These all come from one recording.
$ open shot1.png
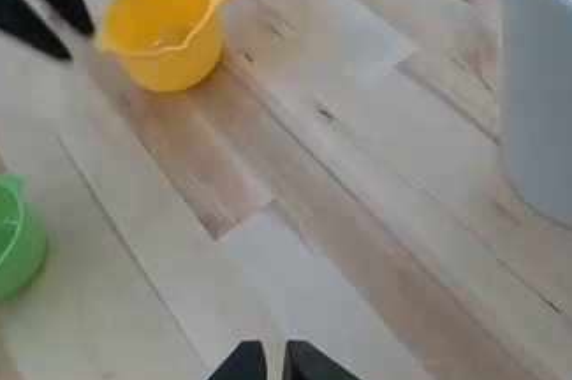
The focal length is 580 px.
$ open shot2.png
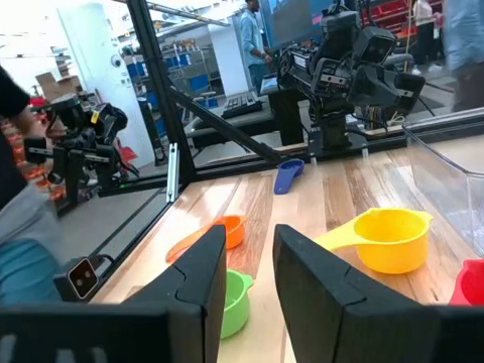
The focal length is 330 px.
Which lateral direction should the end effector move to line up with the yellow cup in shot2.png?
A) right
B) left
A)
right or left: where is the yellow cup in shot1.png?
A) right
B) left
B)
